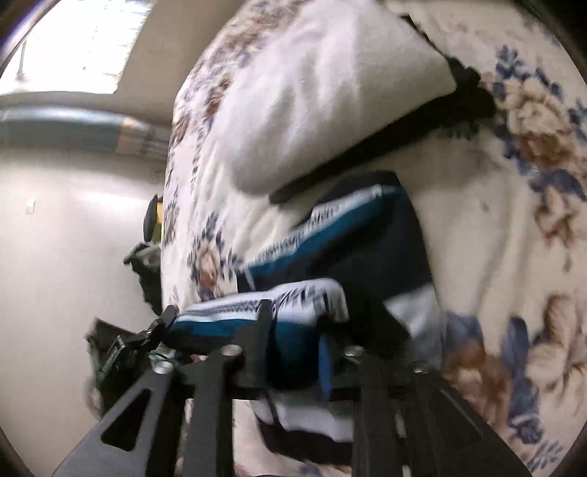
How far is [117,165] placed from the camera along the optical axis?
3.874ft

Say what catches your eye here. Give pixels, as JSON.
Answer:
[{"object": "white pillow", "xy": [312, 91]}, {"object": "striped sweater", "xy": [352, 257]}]

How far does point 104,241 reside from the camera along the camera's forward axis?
122.3 cm

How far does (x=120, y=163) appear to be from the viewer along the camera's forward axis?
1171 mm

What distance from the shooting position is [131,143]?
1.170 metres

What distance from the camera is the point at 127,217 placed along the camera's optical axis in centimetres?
139.1

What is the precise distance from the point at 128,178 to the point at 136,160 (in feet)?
0.748

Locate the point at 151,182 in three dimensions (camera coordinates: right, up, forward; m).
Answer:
(-1.091, 0.552, 1.471)

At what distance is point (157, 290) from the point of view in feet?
3.973

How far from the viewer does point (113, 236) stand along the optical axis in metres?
1.288

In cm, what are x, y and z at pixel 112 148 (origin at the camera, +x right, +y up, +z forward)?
(-122.5, 71.3, 105.9)

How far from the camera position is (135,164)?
124.3 centimetres
